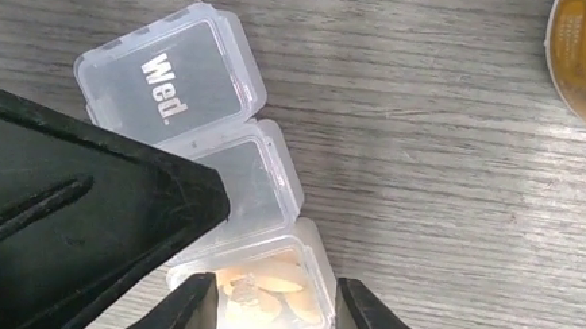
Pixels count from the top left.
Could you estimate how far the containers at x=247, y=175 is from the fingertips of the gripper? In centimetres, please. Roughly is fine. 3 cm away.
